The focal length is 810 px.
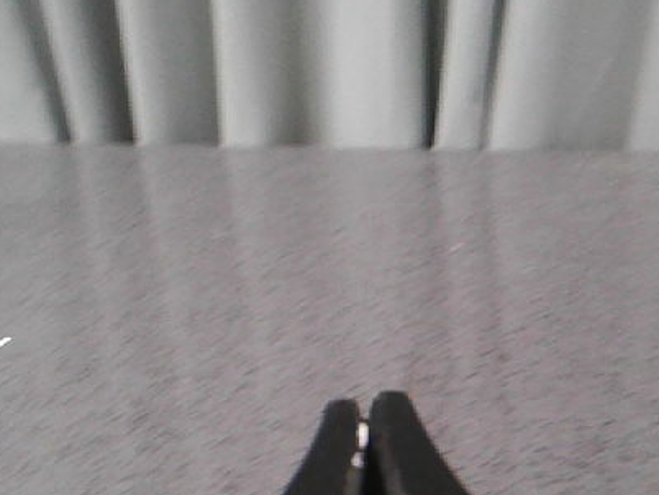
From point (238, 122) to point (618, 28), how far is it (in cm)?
33.3

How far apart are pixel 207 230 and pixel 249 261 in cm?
6.6

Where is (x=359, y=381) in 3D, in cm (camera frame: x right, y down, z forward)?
(1.4, 6.2, 37.4)

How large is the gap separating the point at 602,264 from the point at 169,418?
263mm

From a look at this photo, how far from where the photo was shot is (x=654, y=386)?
353 millimetres

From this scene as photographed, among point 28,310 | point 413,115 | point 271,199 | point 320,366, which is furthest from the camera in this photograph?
point 413,115

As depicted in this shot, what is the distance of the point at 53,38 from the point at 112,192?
0.639 ft

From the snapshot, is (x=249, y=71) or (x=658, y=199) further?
(x=249, y=71)

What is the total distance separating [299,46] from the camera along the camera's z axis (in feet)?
2.339

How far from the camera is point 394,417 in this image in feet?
0.341

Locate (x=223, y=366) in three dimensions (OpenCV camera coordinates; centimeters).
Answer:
(-5.1, 5.8, 39.5)

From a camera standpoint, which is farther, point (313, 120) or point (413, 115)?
point (313, 120)

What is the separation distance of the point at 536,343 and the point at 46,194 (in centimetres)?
42.0

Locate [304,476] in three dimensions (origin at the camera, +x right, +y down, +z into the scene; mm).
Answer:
(-3, 25, 90)

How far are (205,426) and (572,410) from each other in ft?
0.516

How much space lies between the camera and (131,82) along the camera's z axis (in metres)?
0.748

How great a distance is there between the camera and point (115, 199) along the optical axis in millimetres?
629

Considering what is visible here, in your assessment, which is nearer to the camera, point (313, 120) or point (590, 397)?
point (590, 397)

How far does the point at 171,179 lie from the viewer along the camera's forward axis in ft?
2.168

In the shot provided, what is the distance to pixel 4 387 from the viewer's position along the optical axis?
393 millimetres

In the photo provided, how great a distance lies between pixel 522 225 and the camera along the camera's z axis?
530 mm

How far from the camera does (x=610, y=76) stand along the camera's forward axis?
66.0 centimetres

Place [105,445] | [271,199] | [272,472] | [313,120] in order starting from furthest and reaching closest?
[313,120], [271,199], [105,445], [272,472]
